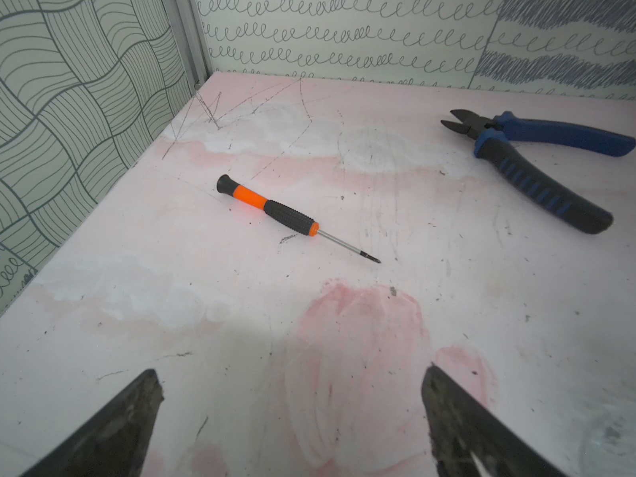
From the camera, how far is the spot at pixel [406, 53]?
(1) 65 centimetres
(2) 215 centimetres
(3) 36 centimetres
(4) 118 centimetres
Answer:
3
How much further away from here is the spot at pixel [95, 90] than the spot at pixel [136, 243]?
(1) 6 centimetres
(2) 1 centimetre
(3) 2 centimetres
(4) 4 centimetres
Answer:
1
How far is the spot at pixel [91, 55] from me, looking through this camera?
(1) 36 centimetres
(2) 24 centimetres
Answer:
2
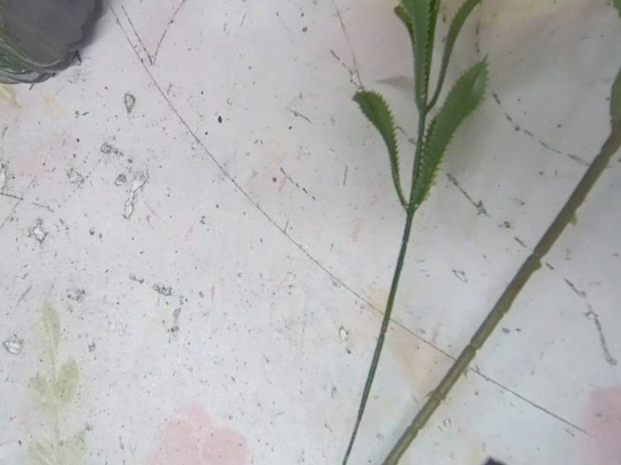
From the camera, how far is the spot at pixel [389, 351]?
(1) 23 centimetres
(2) 36 centimetres
(3) 56 centimetres
(4) 15 centimetres
Answer:
1
How much further away from here is the spot at pixel [131, 241] than the spot at pixel [381, 358]? Roughly is fine.
Answer:
4 centimetres
How far is the spot at pixel [1, 110] from me, looking through this camera?
(1) 8 centimetres
(2) 15 centimetres
(3) 30 centimetres
(4) 4 centimetres
Answer:
3
